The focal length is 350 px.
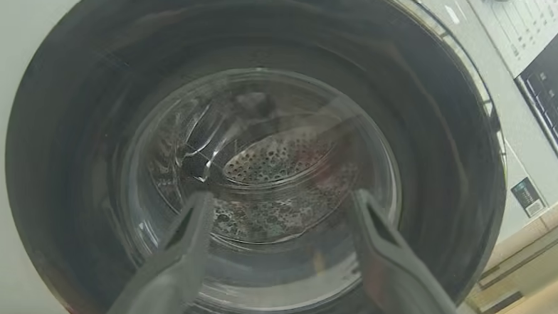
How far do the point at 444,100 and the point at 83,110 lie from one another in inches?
11.39

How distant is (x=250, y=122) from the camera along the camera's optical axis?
344mm

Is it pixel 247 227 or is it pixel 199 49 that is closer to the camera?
pixel 199 49

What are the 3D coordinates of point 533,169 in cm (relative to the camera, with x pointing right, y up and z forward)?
(27.7, -1.4, 37.7)

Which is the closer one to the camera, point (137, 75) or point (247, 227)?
point (137, 75)

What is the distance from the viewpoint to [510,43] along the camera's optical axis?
0.327 meters

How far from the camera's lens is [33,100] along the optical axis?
267mm

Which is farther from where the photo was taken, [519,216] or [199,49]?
[519,216]

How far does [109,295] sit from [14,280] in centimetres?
10.8

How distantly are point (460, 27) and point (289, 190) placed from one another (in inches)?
8.97

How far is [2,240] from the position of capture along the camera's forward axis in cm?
32.9

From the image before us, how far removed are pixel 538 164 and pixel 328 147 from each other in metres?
0.232

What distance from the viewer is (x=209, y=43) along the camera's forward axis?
28.0 cm

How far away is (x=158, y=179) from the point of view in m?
0.355

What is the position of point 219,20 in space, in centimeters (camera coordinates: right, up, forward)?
(-4.6, 10.4, 26.7)

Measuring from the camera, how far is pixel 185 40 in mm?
273

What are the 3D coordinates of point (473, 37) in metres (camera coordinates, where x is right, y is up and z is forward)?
(0.178, 0.109, 0.319)

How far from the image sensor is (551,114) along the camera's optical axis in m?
0.359

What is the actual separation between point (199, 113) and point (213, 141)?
3.4cm

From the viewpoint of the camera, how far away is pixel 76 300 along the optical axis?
32.8 cm

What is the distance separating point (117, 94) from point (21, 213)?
0.135 metres
